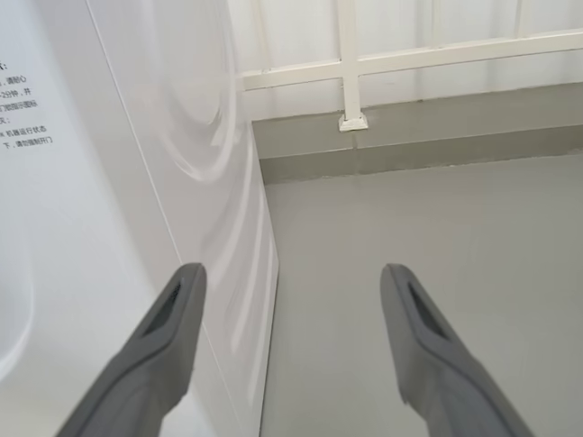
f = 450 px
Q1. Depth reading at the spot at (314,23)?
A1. I'd estimate 0.969 m.

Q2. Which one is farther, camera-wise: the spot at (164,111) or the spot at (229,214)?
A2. The spot at (229,214) is the more distant one.

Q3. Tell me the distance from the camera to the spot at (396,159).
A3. Depth: 0.987 m.

